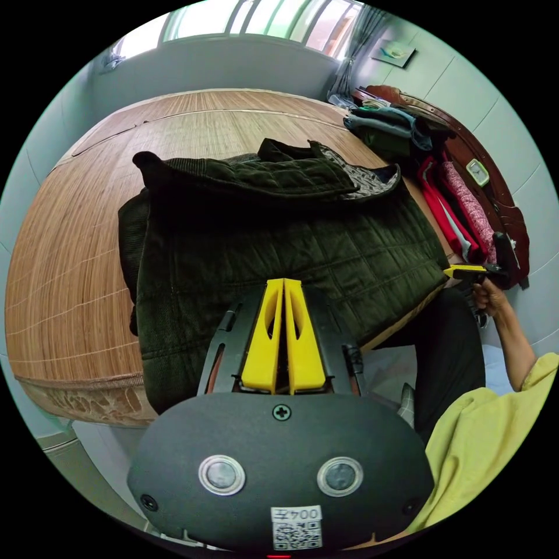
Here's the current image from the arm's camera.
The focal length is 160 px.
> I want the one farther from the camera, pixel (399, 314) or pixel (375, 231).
pixel (375, 231)
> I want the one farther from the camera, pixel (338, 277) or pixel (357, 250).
pixel (357, 250)
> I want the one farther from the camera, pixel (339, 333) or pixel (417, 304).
pixel (417, 304)
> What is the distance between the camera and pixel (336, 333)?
approximately 8.1 cm
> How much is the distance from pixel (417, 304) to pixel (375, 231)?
approximately 13.9 cm
